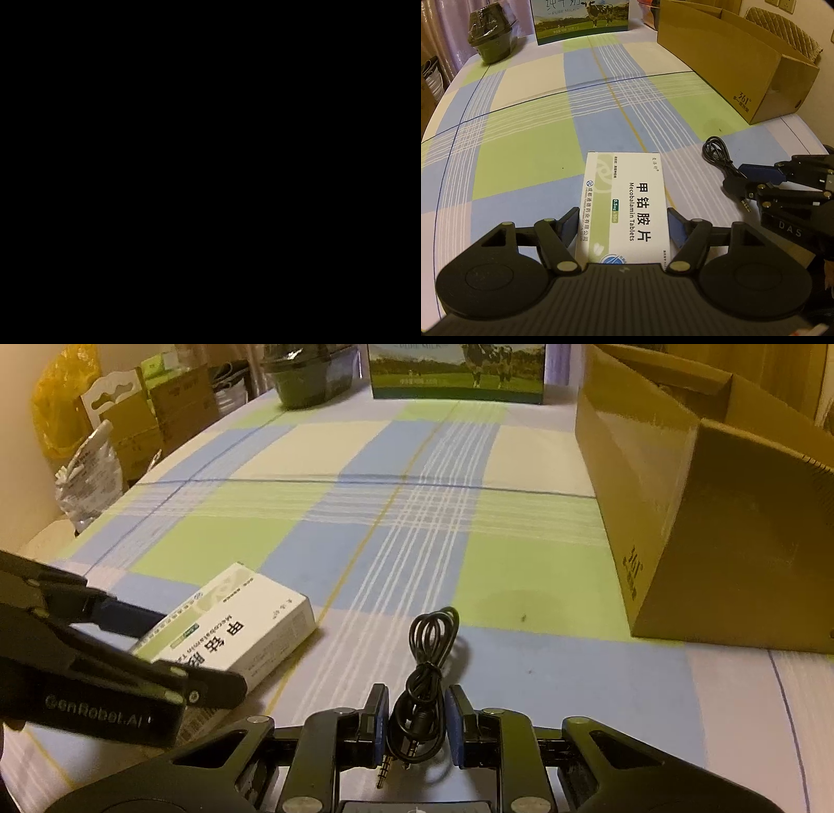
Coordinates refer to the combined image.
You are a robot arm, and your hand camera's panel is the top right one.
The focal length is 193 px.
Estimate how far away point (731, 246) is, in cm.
6.7
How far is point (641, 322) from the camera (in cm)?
3.8
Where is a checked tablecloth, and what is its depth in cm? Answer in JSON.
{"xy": [529, 124], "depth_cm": 24.9}
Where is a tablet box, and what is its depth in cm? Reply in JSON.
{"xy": [625, 204], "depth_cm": 14.9}
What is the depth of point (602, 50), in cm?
39.1
